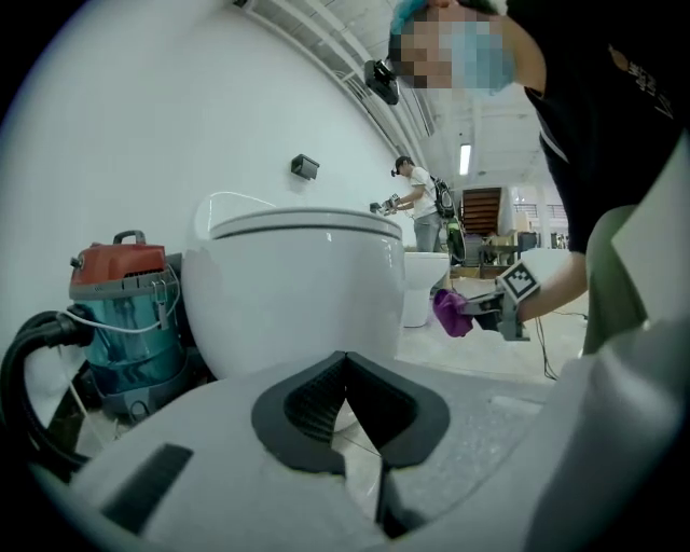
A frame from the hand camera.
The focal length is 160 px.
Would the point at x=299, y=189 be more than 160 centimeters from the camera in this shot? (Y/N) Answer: N.
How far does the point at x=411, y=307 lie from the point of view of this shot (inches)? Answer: The camera is 35.8 inches from the point at x=411, y=307.
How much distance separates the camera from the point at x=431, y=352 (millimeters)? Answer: I'd estimate 618 millimeters.
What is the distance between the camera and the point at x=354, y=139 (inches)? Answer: Depth: 61.1 inches.
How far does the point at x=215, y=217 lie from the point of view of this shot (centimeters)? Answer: 38.1 centimeters from the camera.
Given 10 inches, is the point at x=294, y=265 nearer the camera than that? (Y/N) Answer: Y.
